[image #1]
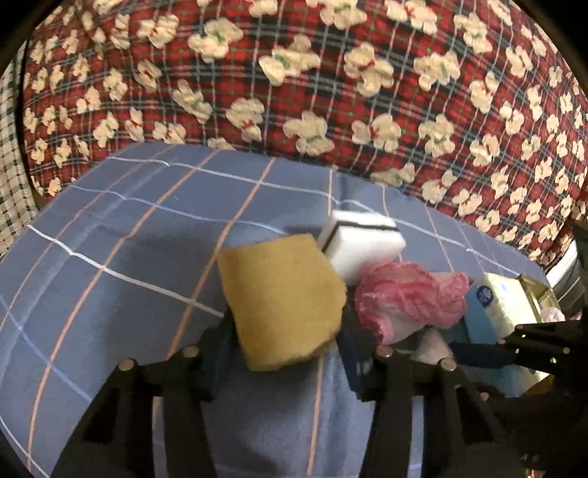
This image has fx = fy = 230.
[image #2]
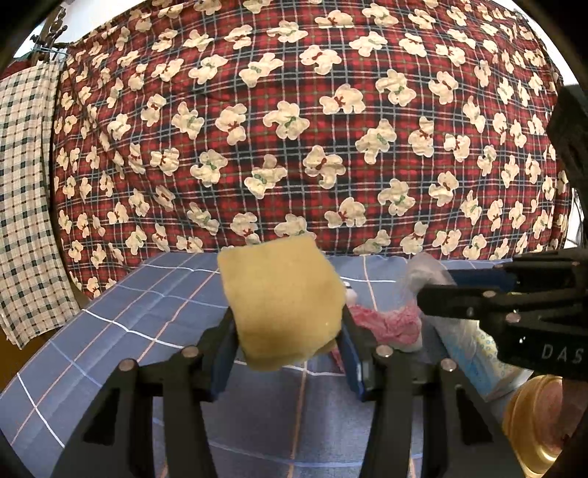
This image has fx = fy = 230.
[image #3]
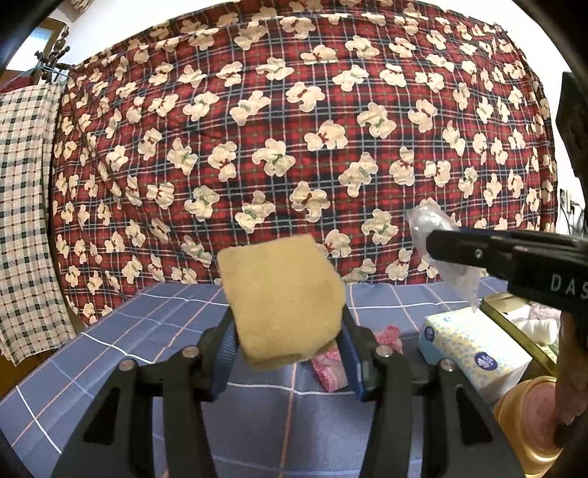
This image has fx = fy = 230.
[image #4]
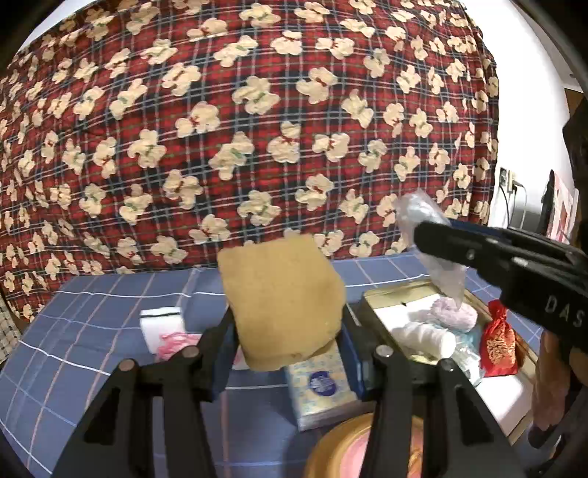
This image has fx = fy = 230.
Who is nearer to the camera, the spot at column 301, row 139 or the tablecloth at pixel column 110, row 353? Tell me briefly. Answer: The tablecloth at pixel column 110, row 353 is closer to the camera.
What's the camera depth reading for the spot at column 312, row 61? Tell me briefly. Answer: It's 29.0cm away.
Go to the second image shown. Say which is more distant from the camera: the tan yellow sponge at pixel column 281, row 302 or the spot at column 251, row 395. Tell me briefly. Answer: The spot at column 251, row 395, by depth.
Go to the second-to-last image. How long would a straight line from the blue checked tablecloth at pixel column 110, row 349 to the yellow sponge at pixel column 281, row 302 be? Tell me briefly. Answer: Just about 30.7cm.
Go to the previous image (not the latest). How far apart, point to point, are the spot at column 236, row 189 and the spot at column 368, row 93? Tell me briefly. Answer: They're about 31.8cm apart.
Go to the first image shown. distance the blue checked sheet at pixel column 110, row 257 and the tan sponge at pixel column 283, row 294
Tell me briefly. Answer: The distance is about 15.2cm.
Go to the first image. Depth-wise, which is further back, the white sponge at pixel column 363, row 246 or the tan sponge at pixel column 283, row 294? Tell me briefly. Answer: The white sponge sits farther back.
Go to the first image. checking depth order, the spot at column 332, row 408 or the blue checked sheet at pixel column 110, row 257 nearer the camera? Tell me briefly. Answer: The spot at column 332, row 408 is closest.
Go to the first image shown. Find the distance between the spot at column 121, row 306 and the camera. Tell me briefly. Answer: 12.1cm or so.
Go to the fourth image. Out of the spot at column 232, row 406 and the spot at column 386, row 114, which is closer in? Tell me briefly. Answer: The spot at column 232, row 406 is in front.
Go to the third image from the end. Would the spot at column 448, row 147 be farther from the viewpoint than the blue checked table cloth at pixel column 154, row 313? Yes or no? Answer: Yes
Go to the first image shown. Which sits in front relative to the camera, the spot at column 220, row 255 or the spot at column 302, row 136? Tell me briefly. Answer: The spot at column 220, row 255, I think.
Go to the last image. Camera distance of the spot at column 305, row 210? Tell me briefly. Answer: 43.3cm from the camera.
